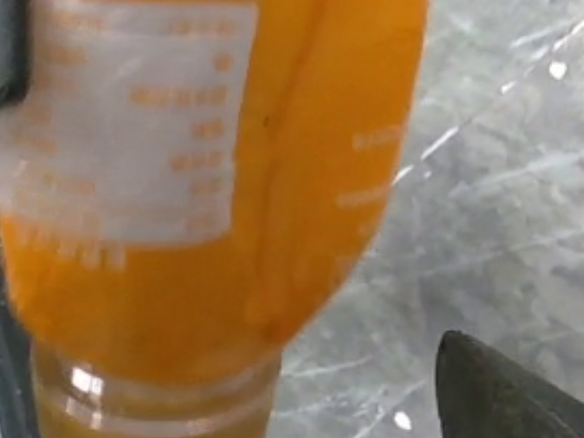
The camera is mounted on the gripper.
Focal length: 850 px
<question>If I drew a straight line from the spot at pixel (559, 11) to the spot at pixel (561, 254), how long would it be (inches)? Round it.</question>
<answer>Roughly 4 inches.</answer>
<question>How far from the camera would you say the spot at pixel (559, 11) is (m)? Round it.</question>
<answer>Roughly 0.33 meters.</answer>
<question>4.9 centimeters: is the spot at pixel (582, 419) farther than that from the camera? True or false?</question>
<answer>True.</answer>
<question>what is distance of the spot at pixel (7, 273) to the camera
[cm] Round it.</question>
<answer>Roughly 11 centimeters.</answer>
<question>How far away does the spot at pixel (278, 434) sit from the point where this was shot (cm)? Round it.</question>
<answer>Roughly 34 centimeters.</answer>
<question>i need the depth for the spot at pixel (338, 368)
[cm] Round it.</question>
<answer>Roughly 34 centimeters.</answer>
